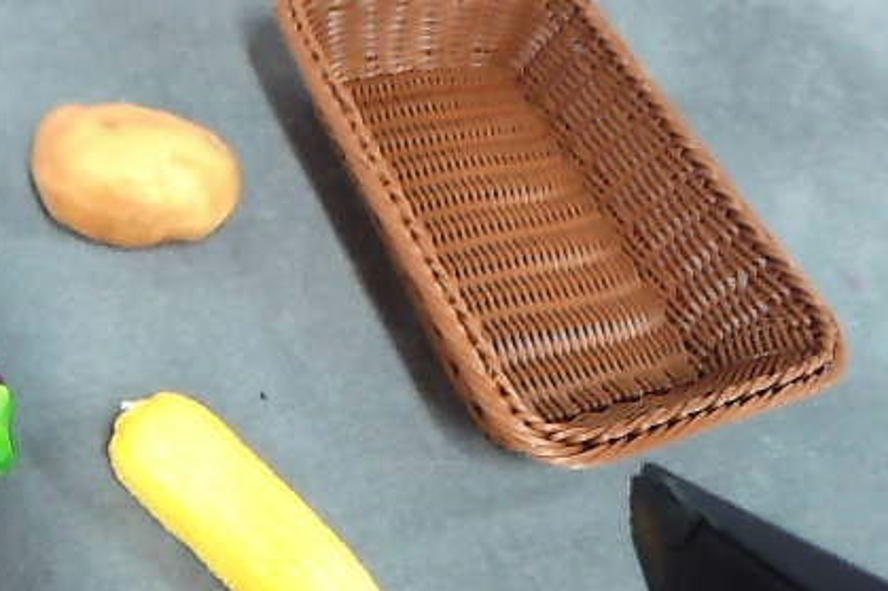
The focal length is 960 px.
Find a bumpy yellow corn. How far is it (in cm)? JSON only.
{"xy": [179, 458], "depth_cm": 35.0}
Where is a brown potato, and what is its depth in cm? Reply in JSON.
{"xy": [132, 176], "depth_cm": 40.9}
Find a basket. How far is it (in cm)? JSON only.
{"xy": [613, 310], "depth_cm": 49.2}
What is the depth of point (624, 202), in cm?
52.4
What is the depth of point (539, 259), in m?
0.50
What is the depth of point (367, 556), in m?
0.39
